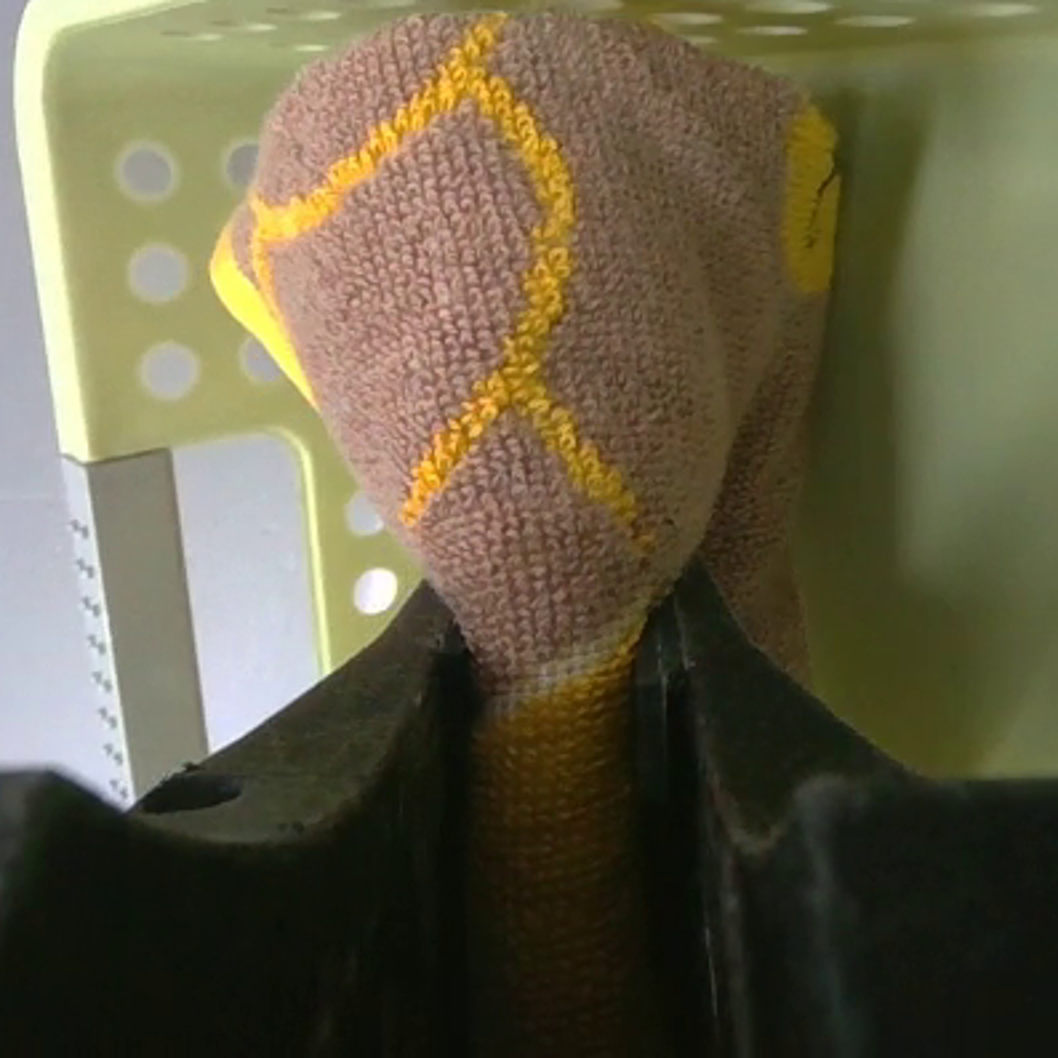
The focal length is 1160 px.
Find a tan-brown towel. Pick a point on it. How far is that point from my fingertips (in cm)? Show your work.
Where the fingertips would meet: at (576, 569), depth ≈ 14.9 cm
Tan-brown towel: at (523, 265), depth ≈ 10.8 cm
Forward = object depth - fingertip depth = 10.8 - 14.9 = -4.1 cm
Right of the fingertips ≈ -0.3 cm
Down from the fingertips ≈ -3.3 cm
Distance = sqrt(forward^2 + right^2 + down^2) = sqrt((-4.1)^2 + (-0.3)^2 + (-3.3)^2) = 5.3 cm
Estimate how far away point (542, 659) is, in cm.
10.6
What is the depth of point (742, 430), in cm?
13.6
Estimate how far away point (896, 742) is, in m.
0.172
